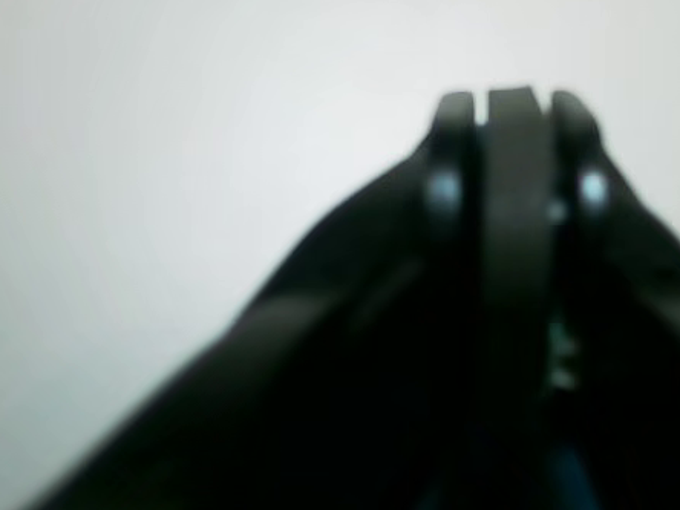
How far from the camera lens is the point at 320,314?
82 mm

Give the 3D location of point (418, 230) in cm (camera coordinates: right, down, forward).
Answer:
(0.9, -0.3, 9.6)

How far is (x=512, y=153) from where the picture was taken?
102mm

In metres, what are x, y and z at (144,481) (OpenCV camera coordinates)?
(-0.013, 0.016, 0.065)

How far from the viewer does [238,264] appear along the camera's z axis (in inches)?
6.52

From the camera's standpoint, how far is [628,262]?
0.09m

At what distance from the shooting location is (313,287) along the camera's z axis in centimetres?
8.7

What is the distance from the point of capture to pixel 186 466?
2.58 inches

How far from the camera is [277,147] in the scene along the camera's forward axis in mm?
172

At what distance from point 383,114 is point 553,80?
38 mm

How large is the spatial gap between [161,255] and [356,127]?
4.5cm

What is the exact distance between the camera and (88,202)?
0.17 meters

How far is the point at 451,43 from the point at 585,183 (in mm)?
90

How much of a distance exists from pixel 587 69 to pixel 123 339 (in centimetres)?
10.9

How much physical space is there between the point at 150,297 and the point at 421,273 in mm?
83

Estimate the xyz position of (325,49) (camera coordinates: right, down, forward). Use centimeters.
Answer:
(-0.2, -4.4, 17.8)

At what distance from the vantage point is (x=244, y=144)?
172 mm

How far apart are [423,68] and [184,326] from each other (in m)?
0.07
